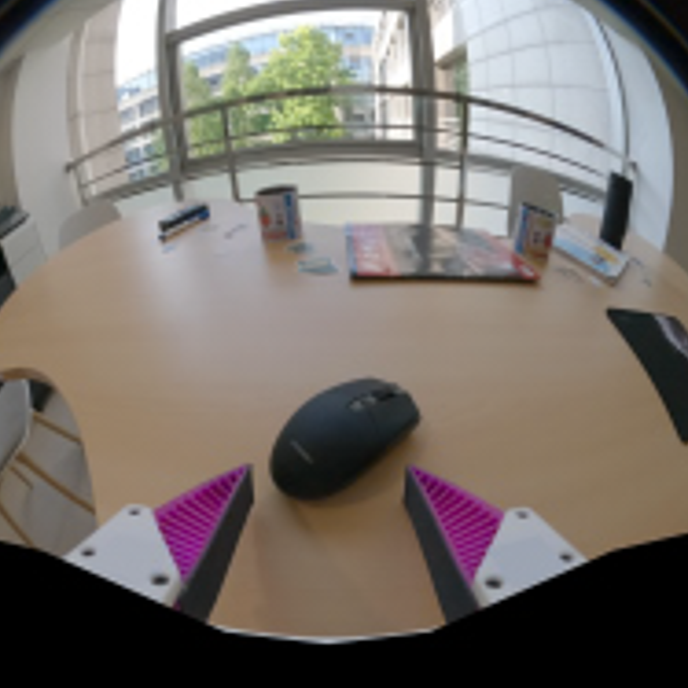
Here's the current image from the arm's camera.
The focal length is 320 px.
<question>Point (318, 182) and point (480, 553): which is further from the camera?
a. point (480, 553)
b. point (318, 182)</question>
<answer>b</answer>
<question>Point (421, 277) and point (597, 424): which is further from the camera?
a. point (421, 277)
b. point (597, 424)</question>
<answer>a</answer>
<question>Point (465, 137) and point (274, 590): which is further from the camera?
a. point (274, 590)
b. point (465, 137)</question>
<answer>b</answer>
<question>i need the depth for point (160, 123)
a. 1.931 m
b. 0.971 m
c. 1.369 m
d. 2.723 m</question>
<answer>c</answer>
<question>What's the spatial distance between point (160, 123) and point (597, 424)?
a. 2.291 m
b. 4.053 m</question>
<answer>a</answer>
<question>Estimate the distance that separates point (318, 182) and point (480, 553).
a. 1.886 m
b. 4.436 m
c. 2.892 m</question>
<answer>a</answer>
